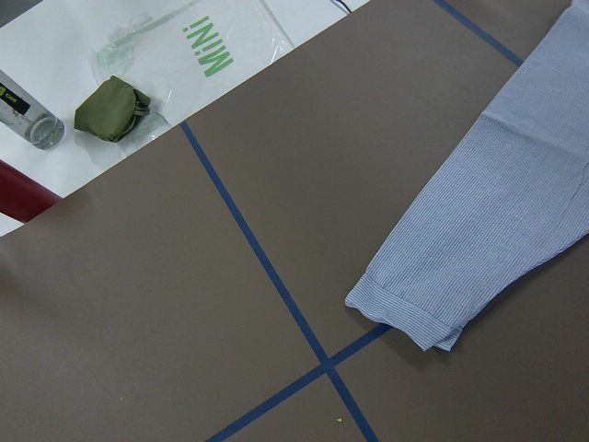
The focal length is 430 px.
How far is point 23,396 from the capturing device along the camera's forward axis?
503 millimetres

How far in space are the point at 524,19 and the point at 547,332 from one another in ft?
1.324

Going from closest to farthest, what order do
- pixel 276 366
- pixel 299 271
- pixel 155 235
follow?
1. pixel 276 366
2. pixel 299 271
3. pixel 155 235

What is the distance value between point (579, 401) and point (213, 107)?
549 millimetres

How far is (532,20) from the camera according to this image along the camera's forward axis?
21.76 inches

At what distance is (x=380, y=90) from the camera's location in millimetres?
563

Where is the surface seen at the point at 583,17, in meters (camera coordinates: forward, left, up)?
(0.531, -0.362, 0.257)

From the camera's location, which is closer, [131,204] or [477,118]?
[477,118]

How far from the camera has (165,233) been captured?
21.64 inches

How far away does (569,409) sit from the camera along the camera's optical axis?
1.238 feet

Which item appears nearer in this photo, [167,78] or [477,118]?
[477,118]

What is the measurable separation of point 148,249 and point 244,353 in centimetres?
18.9

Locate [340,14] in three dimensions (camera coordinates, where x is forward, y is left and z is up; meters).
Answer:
(0.775, -0.083, 0.379)

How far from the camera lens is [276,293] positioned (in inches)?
19.04

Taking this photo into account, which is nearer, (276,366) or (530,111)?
(276,366)

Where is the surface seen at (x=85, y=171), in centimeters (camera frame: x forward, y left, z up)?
(75.6, 37.1, 9.1)

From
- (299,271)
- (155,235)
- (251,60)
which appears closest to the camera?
(299,271)

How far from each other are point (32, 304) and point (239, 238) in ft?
0.940

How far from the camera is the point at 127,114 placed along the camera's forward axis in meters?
0.741

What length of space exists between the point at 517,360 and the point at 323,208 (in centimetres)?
25.5

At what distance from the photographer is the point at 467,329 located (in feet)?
1.389

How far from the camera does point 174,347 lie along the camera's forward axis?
0.485 metres

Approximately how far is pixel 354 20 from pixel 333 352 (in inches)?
18.35
